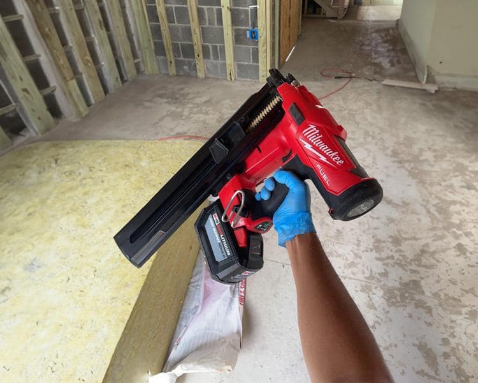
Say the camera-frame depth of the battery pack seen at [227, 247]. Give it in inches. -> Roughly 24.9 in.
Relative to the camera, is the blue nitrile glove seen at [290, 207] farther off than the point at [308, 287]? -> Yes.
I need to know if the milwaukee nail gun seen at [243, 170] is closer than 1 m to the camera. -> Yes.
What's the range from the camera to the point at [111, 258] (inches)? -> Roughly 30.3 in.
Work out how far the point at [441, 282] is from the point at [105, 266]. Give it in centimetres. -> Roughly 74.2 cm.
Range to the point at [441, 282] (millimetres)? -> Roughly 833 mm.
